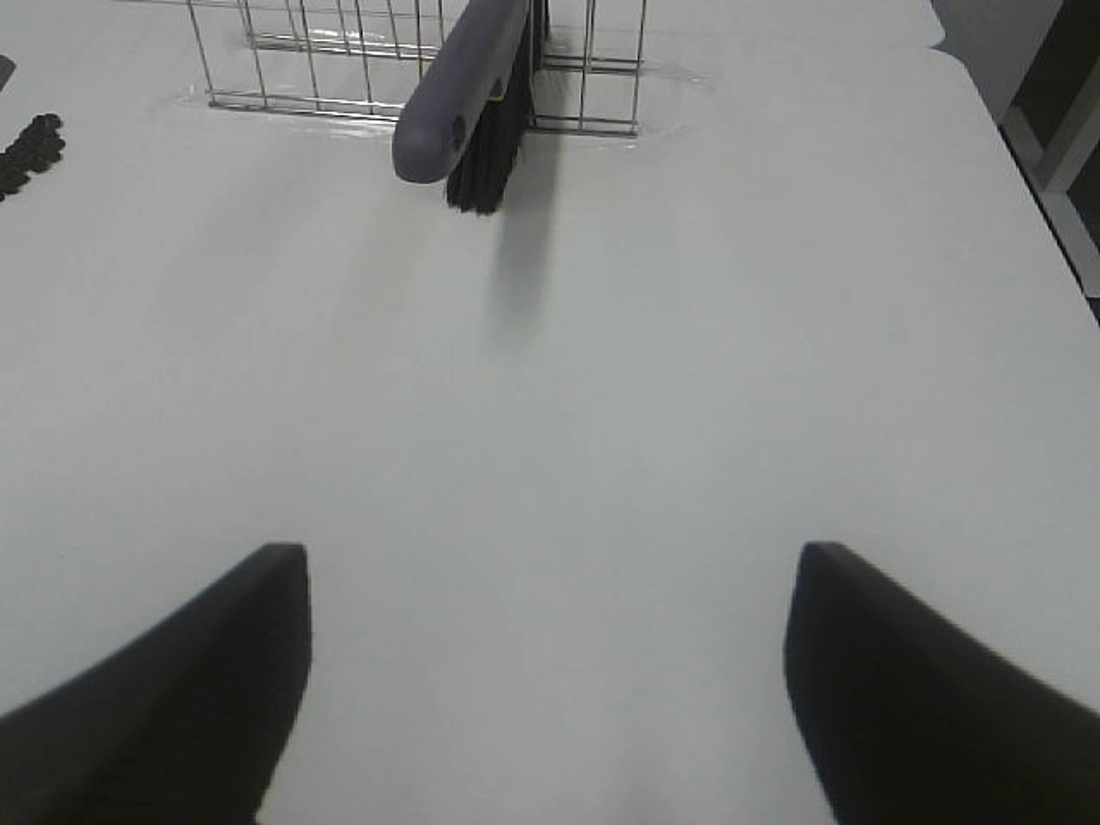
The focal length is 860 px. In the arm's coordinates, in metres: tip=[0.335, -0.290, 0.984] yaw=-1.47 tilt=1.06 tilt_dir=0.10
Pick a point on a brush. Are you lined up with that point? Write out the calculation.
Brush: pixel (468, 95)
Spot straight below the gripper: below the image
Gap right in the image: about -0.030 m
Gap up in the image: about 0.298 m
Image right, in the arm's axes = (cos(yaw), sin(yaw)) = (cos(-1.47), sin(-1.47)) = (0.101, -0.995)
Image up, in the arm's axes = (-sin(yaw), cos(yaw)) = (0.995, 0.101)
Move = gap right * image right + gap up * image up = -0.030 * (0.101, -0.995) + 0.298 * (0.995, 0.101) = (0.293, 0.060) m
Target = tip + move = (0.335, -0.290) + (0.293, 0.060) = (0.628, -0.230) m
Length of the move = sqrt(0.293^2 + 0.060^2) = 0.299 m
Lined up (within 0.02 m)? 0.299 >= 0.02, so no
